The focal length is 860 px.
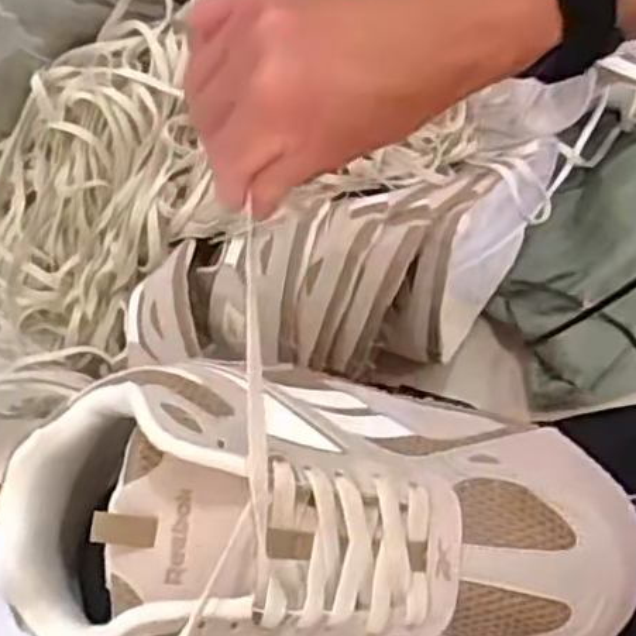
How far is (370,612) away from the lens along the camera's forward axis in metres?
0.31

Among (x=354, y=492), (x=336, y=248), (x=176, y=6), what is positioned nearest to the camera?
(x=354, y=492)

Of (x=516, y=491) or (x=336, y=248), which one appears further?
(x=336, y=248)

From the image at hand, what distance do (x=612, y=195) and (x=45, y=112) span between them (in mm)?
497

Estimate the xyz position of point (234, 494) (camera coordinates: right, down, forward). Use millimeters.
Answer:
(-30, 64, 314)

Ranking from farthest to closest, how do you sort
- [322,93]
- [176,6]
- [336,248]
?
[176,6] → [336,248] → [322,93]

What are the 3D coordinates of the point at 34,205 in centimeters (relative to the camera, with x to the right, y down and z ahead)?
(-23.3, -9.3, 71.4)

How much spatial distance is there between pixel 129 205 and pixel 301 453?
0.39m

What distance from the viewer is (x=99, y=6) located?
0.68 m

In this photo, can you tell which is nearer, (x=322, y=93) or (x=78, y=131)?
(x=322, y=93)

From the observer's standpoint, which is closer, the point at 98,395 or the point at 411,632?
the point at 411,632

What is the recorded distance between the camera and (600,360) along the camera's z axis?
75.3 cm

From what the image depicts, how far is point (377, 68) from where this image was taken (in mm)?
293

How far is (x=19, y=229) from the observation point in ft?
2.38

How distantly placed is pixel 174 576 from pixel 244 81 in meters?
0.18

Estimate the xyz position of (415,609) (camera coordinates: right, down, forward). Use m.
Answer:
(0.036, 0.107, 0.314)

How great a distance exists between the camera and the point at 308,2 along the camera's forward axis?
0.30 m

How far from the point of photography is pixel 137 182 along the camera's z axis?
2.158 ft

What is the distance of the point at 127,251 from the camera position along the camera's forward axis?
661mm

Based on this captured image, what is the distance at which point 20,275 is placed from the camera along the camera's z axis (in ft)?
2.36

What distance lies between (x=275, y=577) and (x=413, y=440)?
0.08 metres

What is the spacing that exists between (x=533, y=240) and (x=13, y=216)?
0.47m
